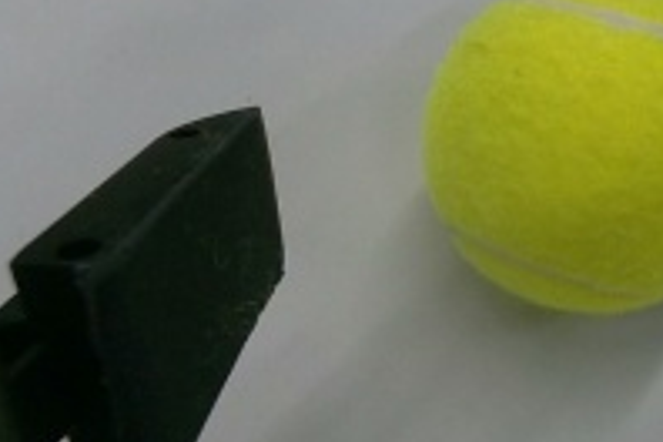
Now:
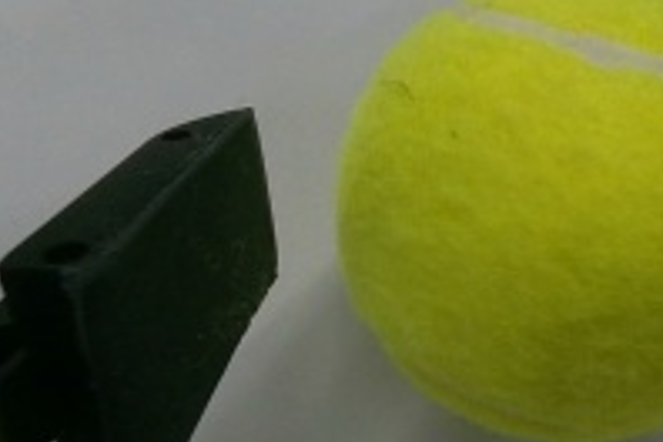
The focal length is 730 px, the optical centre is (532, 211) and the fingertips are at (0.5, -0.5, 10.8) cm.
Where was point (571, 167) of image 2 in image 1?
[596, 90]
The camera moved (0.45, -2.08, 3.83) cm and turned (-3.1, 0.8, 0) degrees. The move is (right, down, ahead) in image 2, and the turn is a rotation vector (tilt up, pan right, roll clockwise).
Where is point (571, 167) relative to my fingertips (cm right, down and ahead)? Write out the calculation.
Match in image 1: (596, 90)
Lens distortion: small
Corrected for the turn = (596, 90) rotated by (3.1, -0.8, 0) degrees = (586, 49)
Shift in y = 49 - 167 = -118 px
Pixels from centre = 49 - 211 = -162 px
Depth = (focal length * move down - pixels from centre * move ahead) / shift = (730 * (-2.08) - (-162) * 3.83) / (-118) = (-1518.4 - (-620.46)) / (-118) = -897.94 / (-118) = 7.6 cm
Right of the camera = (x - centre x) * depth / focal length = (571 - 532) * 7.6 / 730 = 0.4 cm
Down from the camera = (y - centre y) * depth / focal length = (167 - 211) * 7.6 / 730 = -0.5 cm
Offset = (right, down, depth) - fingertips = (0.4, -0.5, 7.6) - (0.5, -0.5, 10.8) = (-0.1, 0.0, -3.2) cm
Between the fingers? maybe
